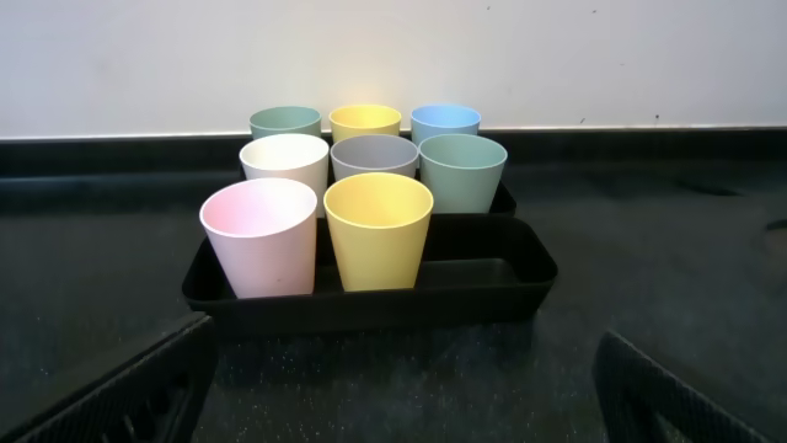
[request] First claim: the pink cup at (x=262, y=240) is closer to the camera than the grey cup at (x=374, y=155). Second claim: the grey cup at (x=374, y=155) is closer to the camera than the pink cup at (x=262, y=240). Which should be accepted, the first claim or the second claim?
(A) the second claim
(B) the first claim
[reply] B
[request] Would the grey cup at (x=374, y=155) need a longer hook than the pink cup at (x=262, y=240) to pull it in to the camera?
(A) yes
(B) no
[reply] A
